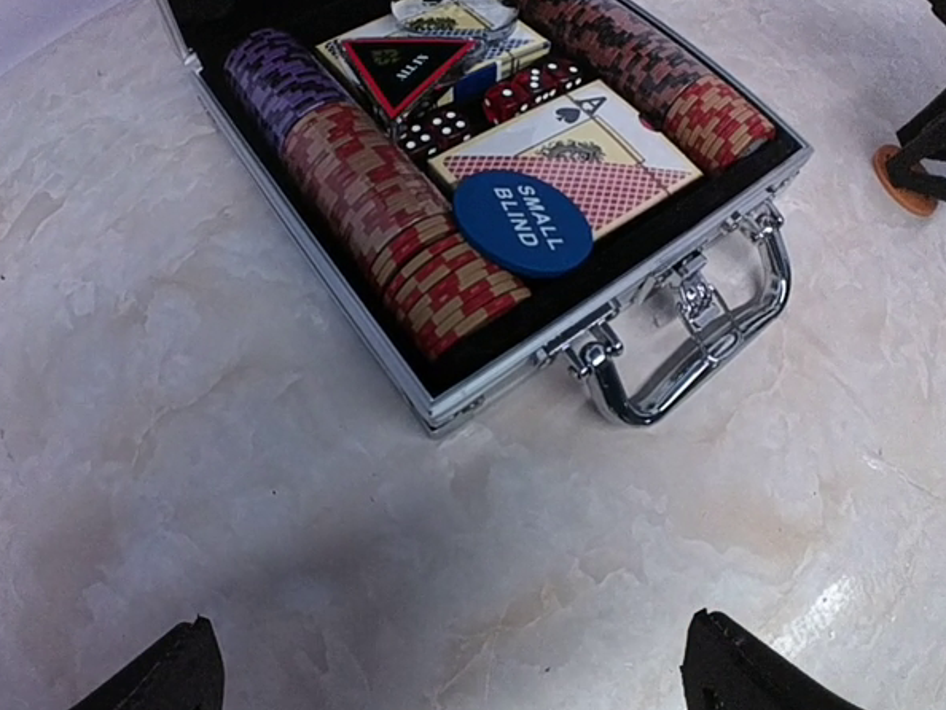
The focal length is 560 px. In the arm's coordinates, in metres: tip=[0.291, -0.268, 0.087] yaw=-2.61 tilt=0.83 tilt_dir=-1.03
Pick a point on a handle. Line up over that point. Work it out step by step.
Handle: at (715, 341)
Going straight down, the gripper lands at: (451, 626)
Offset right in the picture ~ 0.096 m
Offset up in the picture ~ 0.090 m
Picture right, in the arm's axes = (cos(yaw), sin(yaw)) = (cos(-2.61), sin(-2.61)) = (-0.862, -0.507)
Picture up, in the arm's axes = (-sin(yaw), cos(yaw)) = (0.507, -0.862)
Move = offset right * picture right + offset up * picture up = 0.096 * (-0.862, -0.507) + 0.090 * (0.507, -0.862) = (-0.037, -0.126) m
New position = tip + move = (0.291, -0.268) + (-0.037, -0.126) = (0.254, -0.394) m
Length of the move = sqrt((-0.037)**2 + (-0.126)**2) = 0.131 m
Lined up to begin with (within 0.02 m)? 0.131 >= 0.02, so no
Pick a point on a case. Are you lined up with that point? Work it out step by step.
Case: at (566, 325)
Going straight down, the gripper lands at: (451, 626)
Offset right in the picture ~ 0.037 m
Offset up in the picture ~ 0.088 m
Picture right, in the arm's axes = (cos(yaw), sin(yaw)) = (cos(-2.61), sin(-2.61)) = (-0.862, -0.507)
Picture up, in the arm's axes = (-sin(yaw), cos(yaw)) = (0.507, -0.862)
Move = offset right * picture right + offset up * picture up = 0.037 * (-0.862, -0.507) + 0.088 * (0.507, -0.862) = (0.013, -0.095) m
New position = tip + move = (0.291, -0.268) + (0.013, -0.095) = (0.304, -0.363) m
Length of the move = sqrt(0.013**2 + (-0.095)**2) = 0.096 m
Lined up (within 0.02 m)? 0.096 >= 0.02, so no
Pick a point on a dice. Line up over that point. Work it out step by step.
Dice: at (507, 99)
Going straight down, the gripper lands at: (451, 626)
Offset right in the picture ~ 0.028 m
Offset up in the picture ~ 0.204 m
Picture right, in the arm's axes = (cos(yaw), sin(yaw)) = (cos(-2.61), sin(-2.61)) = (-0.862, -0.507)
Picture up, in the arm's axes = (-sin(yaw), cos(yaw)) = (0.507, -0.862)
Move = offset right * picture right + offset up * picture up = 0.028 * (-0.862, -0.507) + 0.204 * (0.507, -0.862) = (0.079, -0.190) m
New position = tip + move = (0.291, -0.268) + (0.079, -0.190) = (0.370, -0.458) m
Length of the move = sqrt(0.079**2 + (-0.190)**2) = 0.206 m
Lined up to begin with (within 0.02 m)? 0.206 >= 0.02, so no
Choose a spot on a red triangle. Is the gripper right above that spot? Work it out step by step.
Red triangle: at (435, 66)
Going straight down, the gripper lands at: (451, 626)
Offset right in the picture ~ -0.002 m
Offset up in the picture ~ 0.209 m
Picture right, in the arm's axes = (cos(yaw), sin(yaw)) = (cos(-2.61), sin(-2.61)) = (-0.862, -0.507)
Picture up, in the arm's axes = (-sin(yaw), cos(yaw)) = (0.507, -0.862)
Move = offset right * picture right + offset up * picture up = -0.002 * (-0.862, -0.507) + 0.209 * (0.507, -0.862) = (0.108, -0.179) m
New position = tip + move = (0.291, -0.268) + (0.108, -0.179) = (0.399, -0.447) m
Length of the move = sqrt(0.108**2 + (-0.179)**2) = 0.209 m
Lined up (within 0.02 m)? 0.209 >= 0.02, so no
